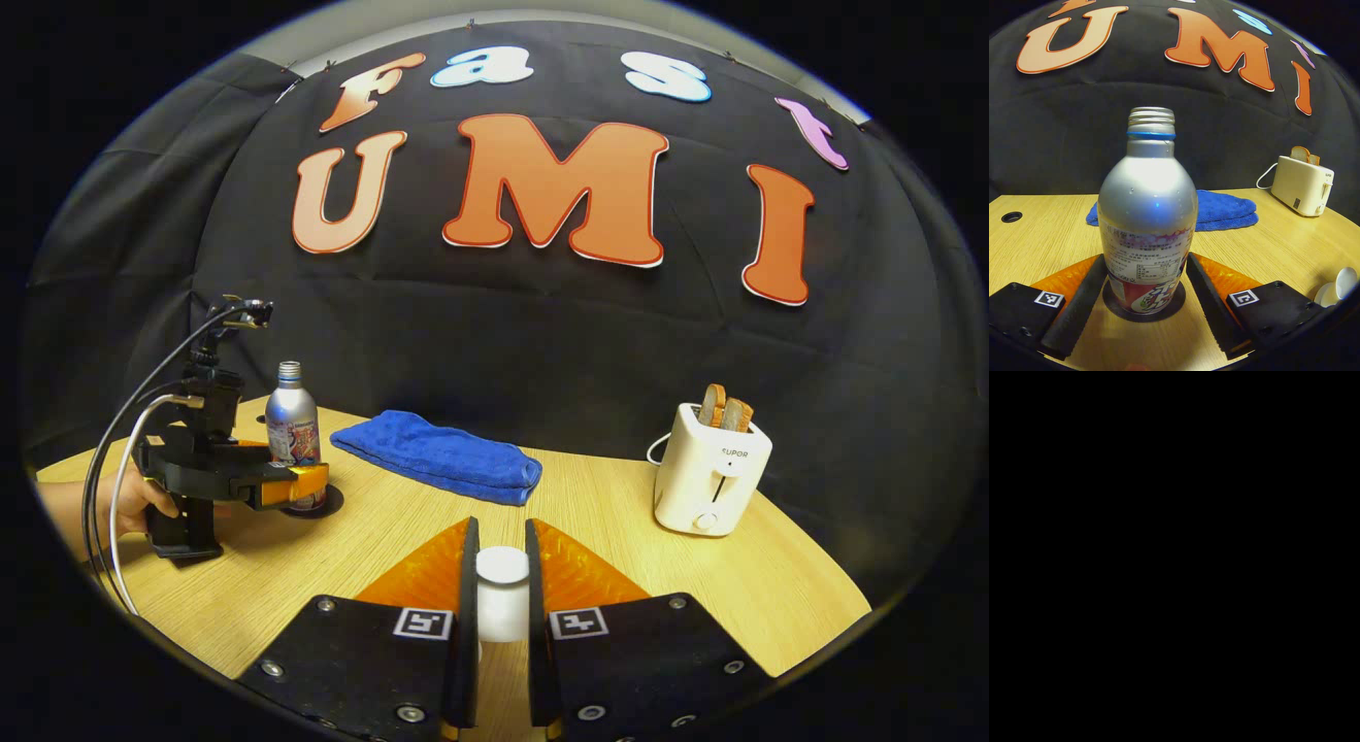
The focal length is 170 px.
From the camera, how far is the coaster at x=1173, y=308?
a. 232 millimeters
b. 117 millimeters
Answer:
b
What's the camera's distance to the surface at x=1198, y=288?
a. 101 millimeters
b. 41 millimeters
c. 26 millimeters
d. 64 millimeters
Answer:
a
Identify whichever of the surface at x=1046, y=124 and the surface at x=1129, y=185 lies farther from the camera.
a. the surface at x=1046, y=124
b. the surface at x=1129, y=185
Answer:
a
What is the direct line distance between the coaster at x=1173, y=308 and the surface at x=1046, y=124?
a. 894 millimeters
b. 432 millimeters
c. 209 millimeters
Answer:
b
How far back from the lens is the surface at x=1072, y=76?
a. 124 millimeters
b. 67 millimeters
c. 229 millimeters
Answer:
c
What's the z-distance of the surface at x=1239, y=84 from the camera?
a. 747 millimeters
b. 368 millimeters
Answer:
b
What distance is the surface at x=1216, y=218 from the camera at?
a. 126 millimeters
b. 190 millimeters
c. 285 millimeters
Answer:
c
